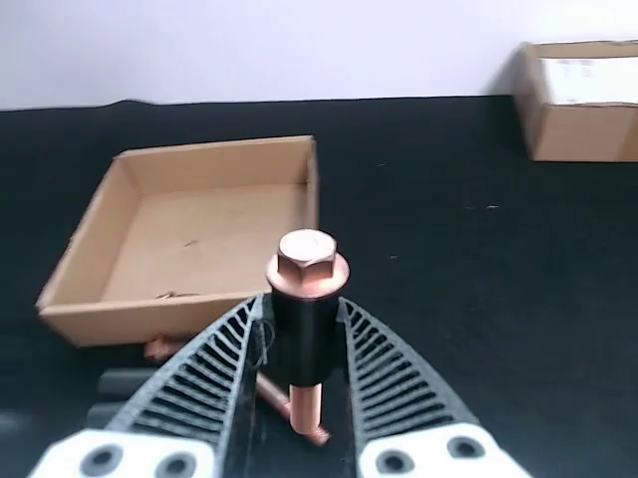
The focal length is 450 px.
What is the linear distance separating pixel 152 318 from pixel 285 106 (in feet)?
0.961

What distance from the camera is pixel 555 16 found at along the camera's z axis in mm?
393

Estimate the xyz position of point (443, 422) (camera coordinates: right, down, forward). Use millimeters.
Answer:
(22, 35, 86)

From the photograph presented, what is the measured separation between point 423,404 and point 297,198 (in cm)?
29.2

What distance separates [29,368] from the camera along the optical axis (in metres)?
0.284

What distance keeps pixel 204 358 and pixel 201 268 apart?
0.773 feet

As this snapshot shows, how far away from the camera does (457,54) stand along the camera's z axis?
16.82 inches

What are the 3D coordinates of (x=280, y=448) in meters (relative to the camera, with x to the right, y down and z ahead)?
(-0.026, 0.109, 0.234)

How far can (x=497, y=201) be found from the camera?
13.47 inches

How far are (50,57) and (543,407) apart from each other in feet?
1.852

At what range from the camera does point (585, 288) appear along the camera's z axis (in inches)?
10.97

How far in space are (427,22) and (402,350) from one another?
0.386 meters

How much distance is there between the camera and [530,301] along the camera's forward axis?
0.276 m

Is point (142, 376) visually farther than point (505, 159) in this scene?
No

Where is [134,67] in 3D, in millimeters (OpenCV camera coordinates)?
(-211, -185, 485)

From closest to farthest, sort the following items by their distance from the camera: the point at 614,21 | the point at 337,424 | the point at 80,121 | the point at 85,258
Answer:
the point at 337,424 < the point at 85,258 < the point at 614,21 < the point at 80,121

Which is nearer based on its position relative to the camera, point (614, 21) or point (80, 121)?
point (614, 21)

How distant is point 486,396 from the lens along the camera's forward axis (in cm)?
23.8

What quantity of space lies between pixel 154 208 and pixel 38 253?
0.310 ft

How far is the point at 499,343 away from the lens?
0.848ft

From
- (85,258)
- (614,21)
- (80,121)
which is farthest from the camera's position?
(80,121)

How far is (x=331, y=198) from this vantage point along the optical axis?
36.6 centimetres
